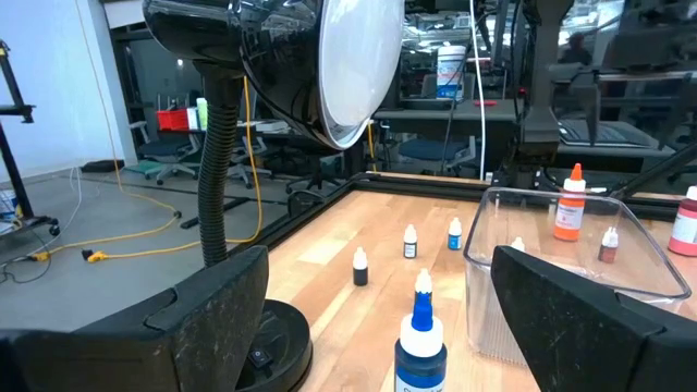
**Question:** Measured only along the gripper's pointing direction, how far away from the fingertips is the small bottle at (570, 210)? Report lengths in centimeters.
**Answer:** 32.0

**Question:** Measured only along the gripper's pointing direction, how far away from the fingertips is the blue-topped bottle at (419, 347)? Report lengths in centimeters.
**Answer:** 7.5

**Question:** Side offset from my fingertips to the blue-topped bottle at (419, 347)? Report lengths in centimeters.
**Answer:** 3.1 to the right

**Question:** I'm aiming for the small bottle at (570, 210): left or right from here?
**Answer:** right

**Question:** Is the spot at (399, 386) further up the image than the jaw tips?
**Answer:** no

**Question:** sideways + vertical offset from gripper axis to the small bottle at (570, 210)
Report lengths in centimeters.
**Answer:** 26.8 to the right, 11.0 down

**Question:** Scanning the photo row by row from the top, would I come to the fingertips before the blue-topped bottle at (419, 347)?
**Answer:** yes

